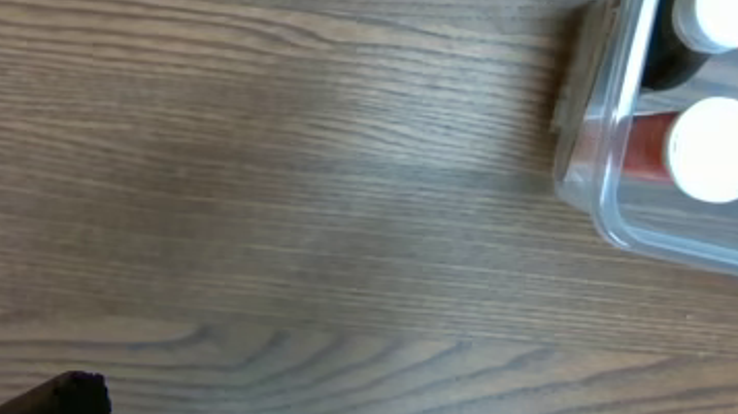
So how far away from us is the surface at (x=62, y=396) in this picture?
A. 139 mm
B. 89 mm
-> B
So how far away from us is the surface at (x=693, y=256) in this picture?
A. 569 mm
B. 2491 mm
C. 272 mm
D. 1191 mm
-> C
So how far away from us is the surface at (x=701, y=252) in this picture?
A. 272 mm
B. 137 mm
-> A
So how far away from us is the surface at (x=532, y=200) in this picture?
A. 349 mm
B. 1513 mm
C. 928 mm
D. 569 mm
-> A
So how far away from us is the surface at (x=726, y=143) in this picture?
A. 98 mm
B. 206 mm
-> B
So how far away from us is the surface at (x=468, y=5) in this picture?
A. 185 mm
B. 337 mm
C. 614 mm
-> B
